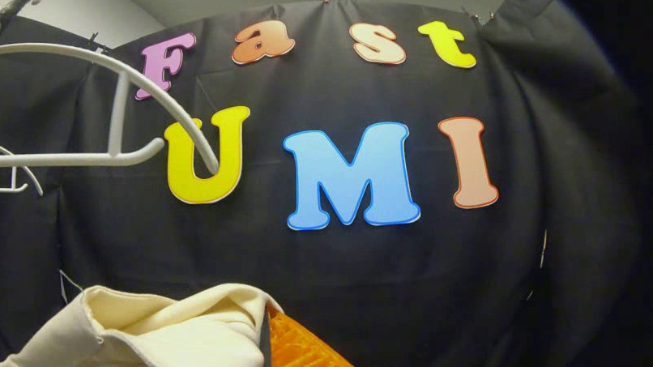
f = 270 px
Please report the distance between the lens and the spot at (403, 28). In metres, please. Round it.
~0.77 metres.

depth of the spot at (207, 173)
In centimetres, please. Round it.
~64 centimetres.

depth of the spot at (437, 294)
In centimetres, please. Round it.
~56 centimetres.

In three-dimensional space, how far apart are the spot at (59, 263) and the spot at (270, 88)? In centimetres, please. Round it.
~98 centimetres.

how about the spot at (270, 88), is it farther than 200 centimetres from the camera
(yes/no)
No.

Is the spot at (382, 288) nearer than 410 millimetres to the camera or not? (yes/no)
No.

